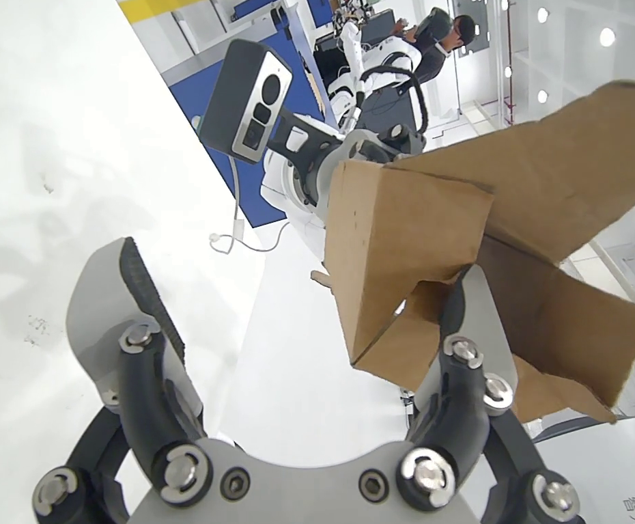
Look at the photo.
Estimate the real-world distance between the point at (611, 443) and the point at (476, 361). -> 0.436 meters
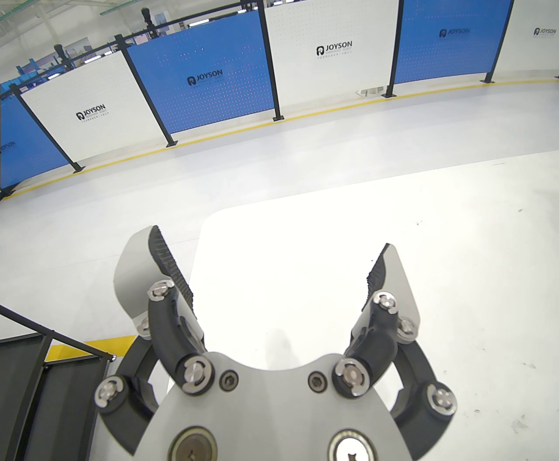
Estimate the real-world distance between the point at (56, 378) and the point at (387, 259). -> 1.507 meters
